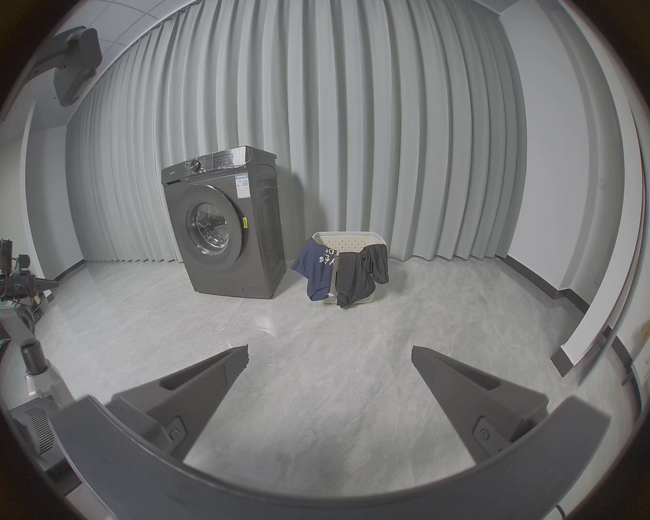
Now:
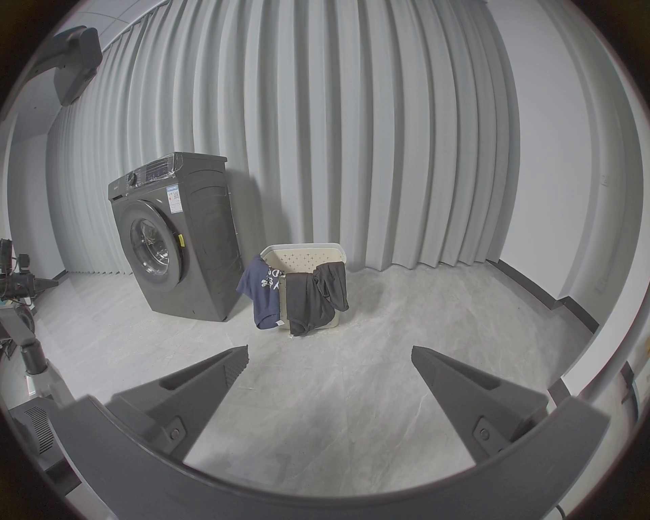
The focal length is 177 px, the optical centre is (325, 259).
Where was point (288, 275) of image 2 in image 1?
[341, 253]
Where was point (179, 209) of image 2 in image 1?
[246, 195]
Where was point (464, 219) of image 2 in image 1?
[476, 217]
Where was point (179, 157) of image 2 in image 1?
[249, 150]
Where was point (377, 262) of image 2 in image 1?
[400, 253]
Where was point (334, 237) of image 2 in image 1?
[365, 229]
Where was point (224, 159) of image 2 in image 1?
[274, 156]
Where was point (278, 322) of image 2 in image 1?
[329, 294]
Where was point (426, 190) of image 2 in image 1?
[444, 191]
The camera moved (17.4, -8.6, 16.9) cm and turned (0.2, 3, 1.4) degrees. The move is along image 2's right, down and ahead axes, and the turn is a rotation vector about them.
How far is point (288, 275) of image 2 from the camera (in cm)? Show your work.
Match in image 1: (341, 253)
Lens distortion: small
With the camera's turn undone = (341, 253) rotated by (-0.2, -3, -1.4) degrees = (332, 253)
Parallax in x = 332 - 288 = 44 px
Pixels from centre = 332 - 325 = 7 px
Depth = (focal length * move right - pixels from centre * move ahead) / parallax = (177 * 17.4 - 7 * 16.9) / 44 = (3079.8 - 118.3) / 44 = 2961.5 / 44 = 67.3 cm
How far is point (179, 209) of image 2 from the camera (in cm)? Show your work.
Match in image 1: (246, 195)
Lens distortion: too large to triangulate
Depth by eye: about 57.0 cm
